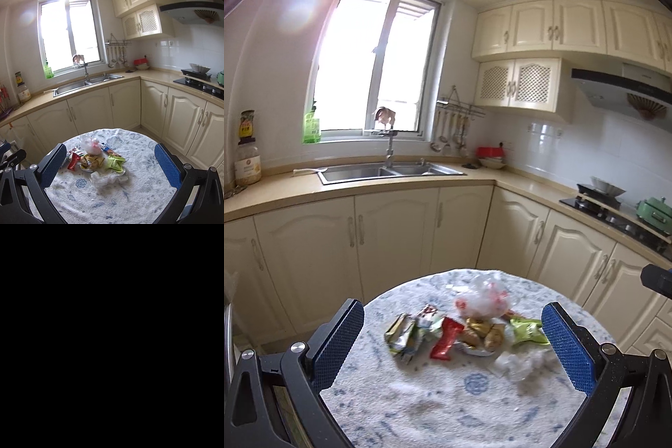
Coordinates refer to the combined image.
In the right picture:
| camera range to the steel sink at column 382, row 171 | 131 cm |
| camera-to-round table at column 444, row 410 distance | 22 cm |
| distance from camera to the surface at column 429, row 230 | 135 cm |
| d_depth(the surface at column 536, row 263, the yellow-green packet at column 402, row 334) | 101 cm |
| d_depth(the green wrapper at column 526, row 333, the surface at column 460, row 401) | 11 cm |
